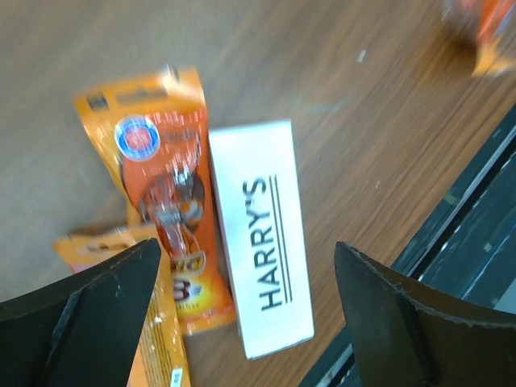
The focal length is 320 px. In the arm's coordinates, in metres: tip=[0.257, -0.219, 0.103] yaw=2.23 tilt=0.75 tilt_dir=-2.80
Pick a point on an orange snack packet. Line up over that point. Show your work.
Orange snack packet: pixel (165, 185)
Where the gripper would land: (223, 220)
Gap right in the image: about -0.035 m
Gap up in the image: about 0.023 m
Image right, in the arm's axes = (cos(yaw), sin(yaw)) = (cos(2.23), sin(2.23)) = (-0.612, 0.790)
Image up, in the arm's axes = (-sin(yaw), cos(yaw)) = (-0.790, -0.612)
Move = gap right * image right + gap up * image up = -0.035 * (-0.612, 0.790) + 0.023 * (-0.790, -0.612) = (0.003, -0.042) m
New position = tip + move = (0.257, -0.219) + (0.003, -0.042) = (0.260, -0.261) m
Length of the move = sqrt(0.003^2 + (-0.042)^2) = 0.042 m
Lined up to begin with (within 0.02 m)? 0.042 >= 0.02, so no
